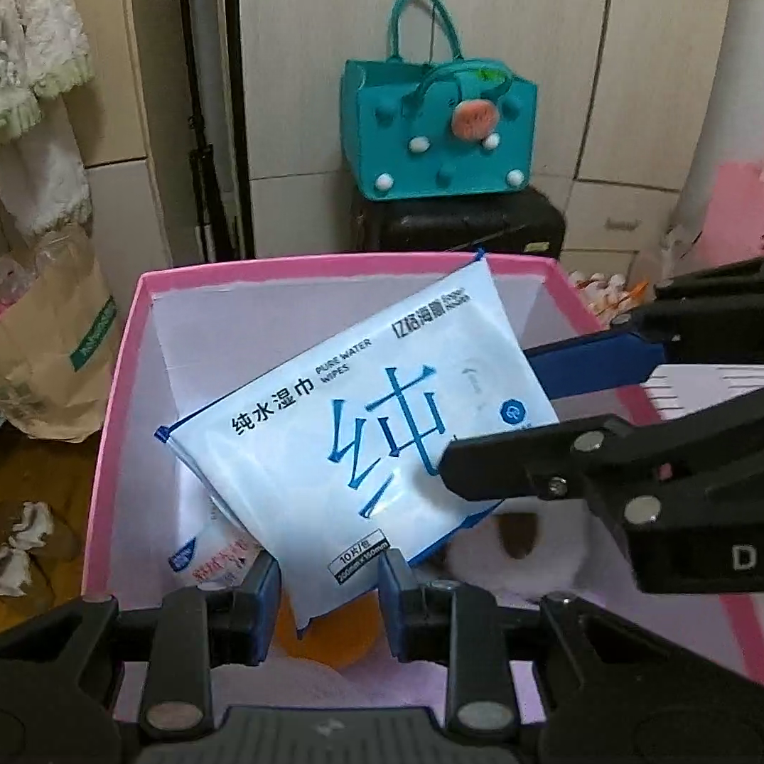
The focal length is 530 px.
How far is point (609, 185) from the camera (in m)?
0.96
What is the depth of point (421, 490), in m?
0.16
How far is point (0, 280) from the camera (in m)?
0.79
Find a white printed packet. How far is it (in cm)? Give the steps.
Pixel: (323, 453)
Edges: (238, 524), (530, 369)
Size in pixels = √((530 - 238)² + (524 - 369)²) = 331 px
Physical size ≈ 10.1 cm
Depth = focal length × physical size / size in pixels = 530 × 10.1 / 331 = 16.2 cm
